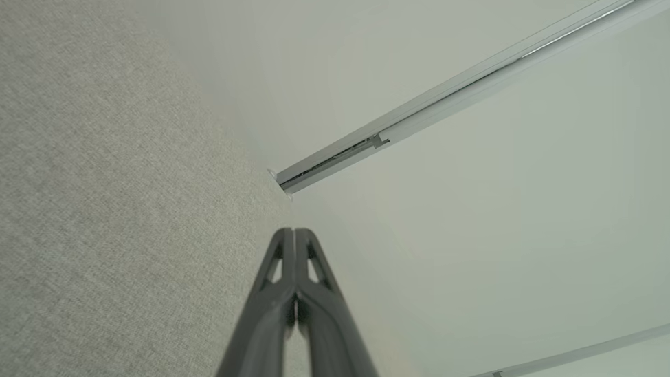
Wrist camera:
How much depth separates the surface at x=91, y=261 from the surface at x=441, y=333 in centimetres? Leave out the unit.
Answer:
94.0
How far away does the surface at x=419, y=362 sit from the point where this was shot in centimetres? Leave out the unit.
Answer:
117.5
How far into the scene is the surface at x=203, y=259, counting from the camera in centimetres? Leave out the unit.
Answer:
22.5
